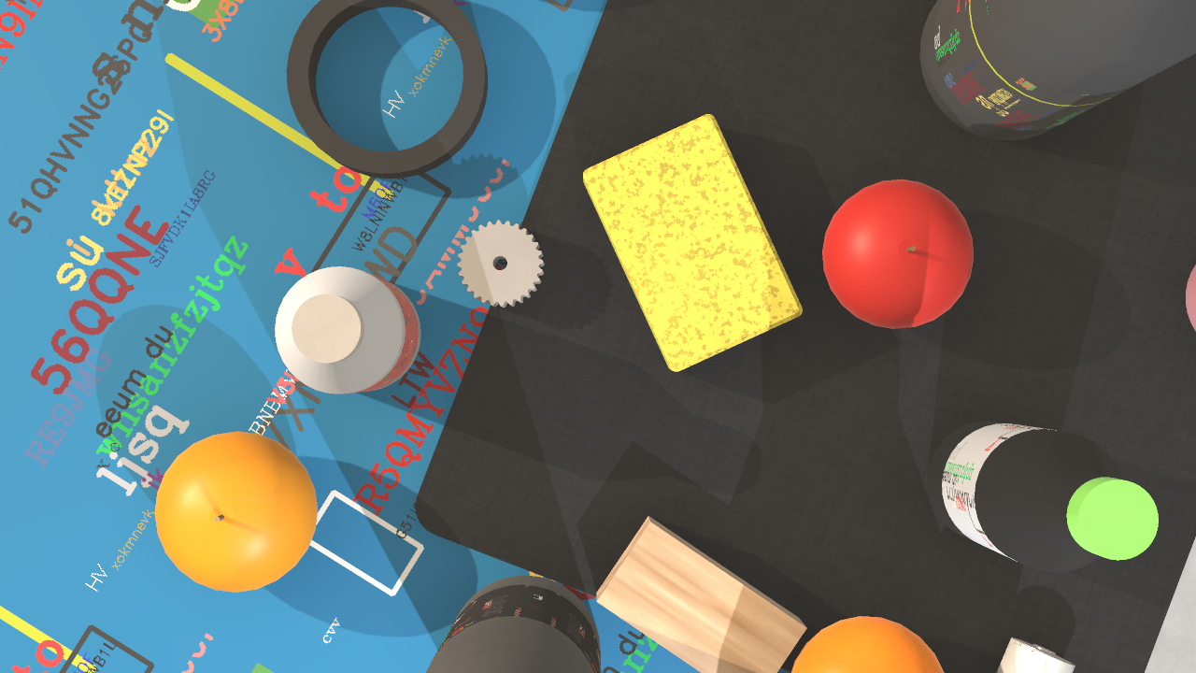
quick q: the spot at (1134, 452) under 60cm from the cam? No.
Depth estimate for the spot at (668, 10), please. 91.9cm.
please estimate depth for the block at pixel (697, 606) 87.8cm.
From this vantage point, how far off is the sponge at pixel (691, 243)? 88.2cm.
In this picture, how far from the camera is the gear at pixel (494, 250)? 89.3cm.
How much is the distance from the sponge at pixel (691, 243) to the spot at (964, 521)? 18.4cm.
I want to know how far the bottle at pixel (347, 331) is from the camera. 79.3cm.
